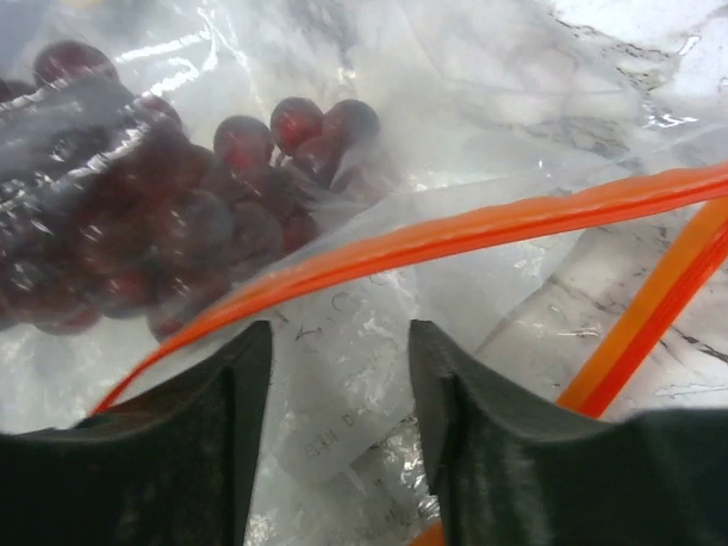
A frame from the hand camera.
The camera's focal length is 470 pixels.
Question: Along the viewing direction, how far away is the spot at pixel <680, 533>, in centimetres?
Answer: About 3.2 centimetres

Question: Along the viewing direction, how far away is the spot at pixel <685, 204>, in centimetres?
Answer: About 12.1 centimetres

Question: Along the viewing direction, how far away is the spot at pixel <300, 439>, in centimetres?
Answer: About 16.5 centimetres

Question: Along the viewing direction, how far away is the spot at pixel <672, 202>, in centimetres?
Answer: About 12.1 centimetres

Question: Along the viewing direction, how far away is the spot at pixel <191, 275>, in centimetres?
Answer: About 14.3 centimetres

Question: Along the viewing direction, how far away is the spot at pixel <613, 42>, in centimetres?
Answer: About 14.8 centimetres

